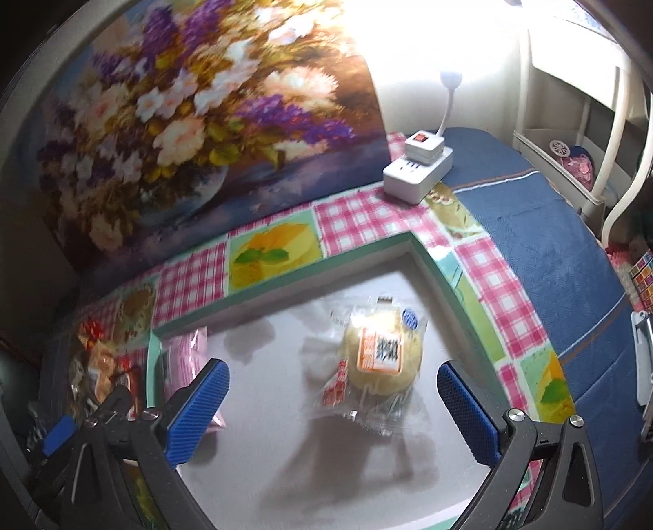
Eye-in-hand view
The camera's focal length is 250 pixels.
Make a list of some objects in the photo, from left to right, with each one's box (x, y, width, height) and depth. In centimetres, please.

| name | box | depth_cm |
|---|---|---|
| shallow white box | [160, 234, 348, 296] | 15.8 |
| pink plastic package | [162, 327, 64, 105] | 18.9 |
| packaged round bread | [312, 298, 115, 137] | 14.3 |
| white plug adapter | [384, 146, 69, 59] | 25.1 |
| white plug adapter | [405, 130, 39, 35] | 24.1 |

